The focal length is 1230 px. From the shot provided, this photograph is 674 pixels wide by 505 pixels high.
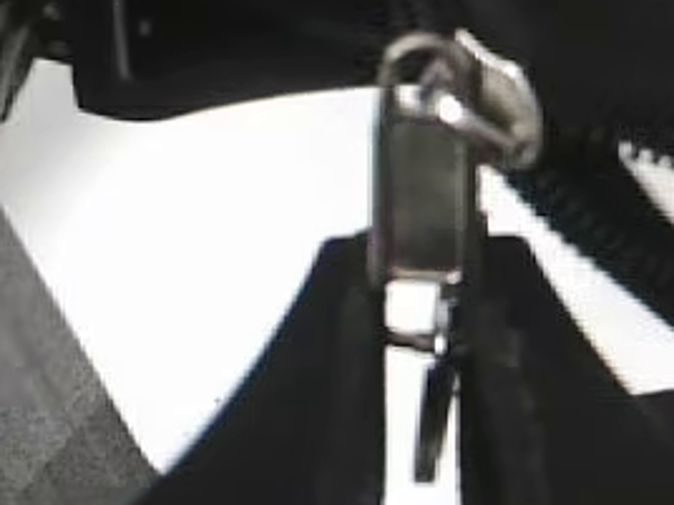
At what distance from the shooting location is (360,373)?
0.093 metres

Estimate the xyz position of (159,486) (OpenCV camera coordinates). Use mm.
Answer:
(-11, 14, 82)

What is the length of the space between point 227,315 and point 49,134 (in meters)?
0.107

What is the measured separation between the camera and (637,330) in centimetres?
32.8

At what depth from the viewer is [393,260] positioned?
10.8 cm

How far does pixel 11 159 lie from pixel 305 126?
0.132m

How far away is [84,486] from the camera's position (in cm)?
133.6

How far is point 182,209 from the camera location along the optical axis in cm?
41.5

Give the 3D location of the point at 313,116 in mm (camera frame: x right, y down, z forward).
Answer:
(-8, -42, 388)

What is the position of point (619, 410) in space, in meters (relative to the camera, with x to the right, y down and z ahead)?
(0.020, 0.011, 0.087)

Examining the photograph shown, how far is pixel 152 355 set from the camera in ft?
1.366

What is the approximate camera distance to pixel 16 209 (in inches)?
18.05

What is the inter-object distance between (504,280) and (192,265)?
31.1 centimetres

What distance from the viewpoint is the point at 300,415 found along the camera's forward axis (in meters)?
0.088

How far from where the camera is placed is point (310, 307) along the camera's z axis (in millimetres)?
103
